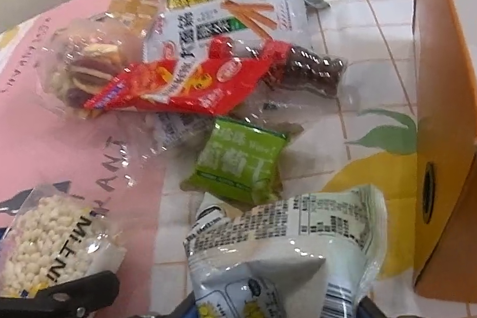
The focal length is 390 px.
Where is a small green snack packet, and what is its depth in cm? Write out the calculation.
Location: (235, 167)
Edges: (202, 150), (277, 173)
Span in pixels = √((277 − 202)² + (173 − 150)²) = 78 px
Actual span ≈ 4.2 cm
Depth = focal length × actual span / span in pixels = 390 × 4.2 / 78 = 21.0 cm
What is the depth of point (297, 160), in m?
0.24
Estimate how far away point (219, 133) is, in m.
0.20
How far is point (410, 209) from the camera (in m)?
0.21
